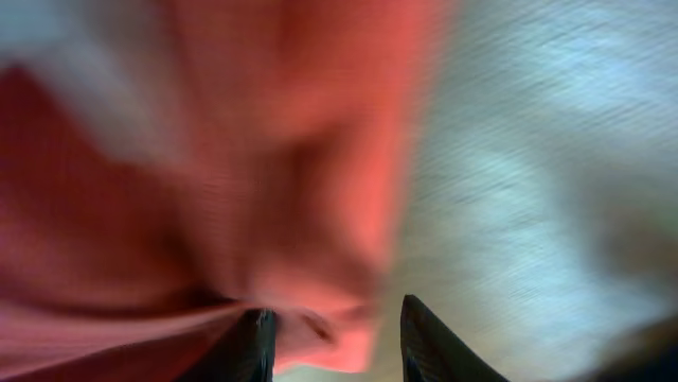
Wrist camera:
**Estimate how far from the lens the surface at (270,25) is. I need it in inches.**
3.1

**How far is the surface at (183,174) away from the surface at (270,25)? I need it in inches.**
1.7

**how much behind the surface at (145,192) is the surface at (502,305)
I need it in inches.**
1.9

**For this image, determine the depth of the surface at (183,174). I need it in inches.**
3.6

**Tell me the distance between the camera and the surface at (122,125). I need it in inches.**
3.3

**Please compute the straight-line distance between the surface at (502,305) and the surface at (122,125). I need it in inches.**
5.8

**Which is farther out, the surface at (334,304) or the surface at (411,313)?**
surface at (334,304)

